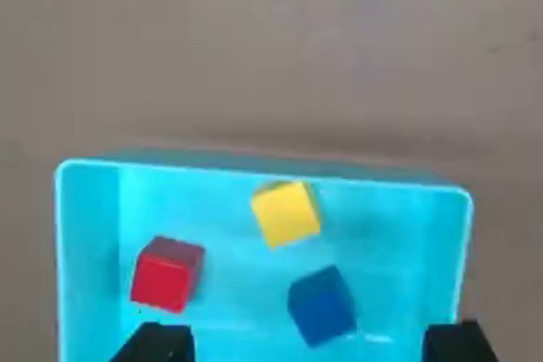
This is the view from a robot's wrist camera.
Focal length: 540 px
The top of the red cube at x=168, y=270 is 0.051m above the work surface.
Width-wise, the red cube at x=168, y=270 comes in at 0.054m.
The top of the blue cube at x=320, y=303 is 0.055m above the work surface.
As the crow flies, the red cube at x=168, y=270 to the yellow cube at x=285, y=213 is 0.118m.
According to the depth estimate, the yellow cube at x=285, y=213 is 0.465m from the camera.
